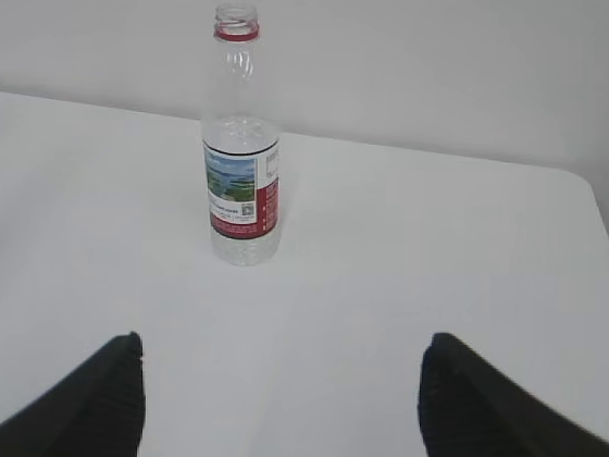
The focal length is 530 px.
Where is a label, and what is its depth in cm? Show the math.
Pixel: (241, 180)
Edges: (209, 192), (277, 189)
Size in pixels = √((277 − 209)² + (192 − 189)²) = 68 px
True size ≈ 5.8 cm
Distance = focal length × true size / size in pixels = 530 × 5.8 / 68 = 45.2 cm
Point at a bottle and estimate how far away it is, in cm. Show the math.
Pixel: (241, 141)
Edges: (202, 135), (277, 134)
Size in pixels = √((277 − 202)² + (135 − 134)²) = 75 px
True size ≈ 5.9 cm
Distance = focal length × true size / size in pixels = 530 × 5.9 / 75 = 41.7 cm
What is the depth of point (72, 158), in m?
0.62
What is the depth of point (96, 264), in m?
0.50
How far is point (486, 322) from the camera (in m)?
0.46
